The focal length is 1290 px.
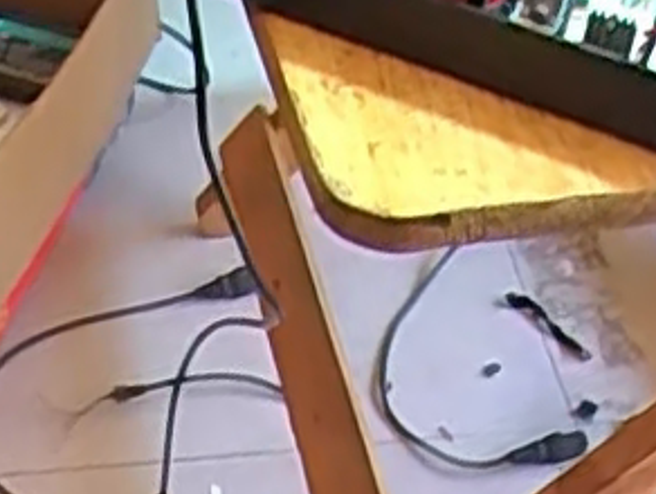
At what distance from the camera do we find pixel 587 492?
704mm

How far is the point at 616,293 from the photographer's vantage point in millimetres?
1076

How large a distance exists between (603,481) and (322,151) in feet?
1.247

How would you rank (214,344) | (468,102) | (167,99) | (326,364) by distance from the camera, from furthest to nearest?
(167,99), (214,344), (326,364), (468,102)

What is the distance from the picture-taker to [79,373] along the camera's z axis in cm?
99.6

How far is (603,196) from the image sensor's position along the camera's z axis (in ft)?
1.262

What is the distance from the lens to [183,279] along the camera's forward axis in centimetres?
106.6

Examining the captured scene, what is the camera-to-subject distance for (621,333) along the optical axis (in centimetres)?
106.5

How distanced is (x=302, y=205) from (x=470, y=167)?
27.29 inches

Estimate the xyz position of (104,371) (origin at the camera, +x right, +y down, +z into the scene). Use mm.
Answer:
(-174, 97, 997)

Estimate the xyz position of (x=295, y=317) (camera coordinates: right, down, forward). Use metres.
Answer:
(-0.023, 0.050, 0.918)

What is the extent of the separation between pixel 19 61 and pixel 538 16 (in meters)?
0.832

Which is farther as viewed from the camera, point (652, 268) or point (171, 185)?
point (171, 185)

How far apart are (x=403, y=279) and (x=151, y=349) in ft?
0.721

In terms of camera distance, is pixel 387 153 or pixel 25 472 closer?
pixel 387 153

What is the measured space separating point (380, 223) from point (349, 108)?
49mm

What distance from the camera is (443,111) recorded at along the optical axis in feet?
1.340

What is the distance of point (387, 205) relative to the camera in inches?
14.71

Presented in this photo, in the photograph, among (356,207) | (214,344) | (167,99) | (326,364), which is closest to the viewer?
(356,207)

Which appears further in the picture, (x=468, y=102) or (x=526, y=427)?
(x=526, y=427)

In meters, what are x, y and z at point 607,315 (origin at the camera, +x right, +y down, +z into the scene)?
(0.231, 0.056, 1.077)

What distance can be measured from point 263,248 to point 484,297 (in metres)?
0.220

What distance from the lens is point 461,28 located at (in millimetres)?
402
